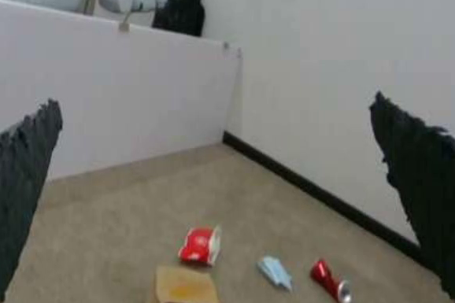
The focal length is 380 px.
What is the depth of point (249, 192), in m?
1.614
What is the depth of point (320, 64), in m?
1.773
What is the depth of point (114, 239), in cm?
105.5
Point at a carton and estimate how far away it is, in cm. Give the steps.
Position in the image: (201, 245)
Endpoints: (181, 247), (220, 247)
Size in the image = 220 - 181 = 39 px
Actual size ≈ 11.2 cm
Depth = focal length * actual size / size in the image = 380 * 11.2 / 39 = 109.1 cm
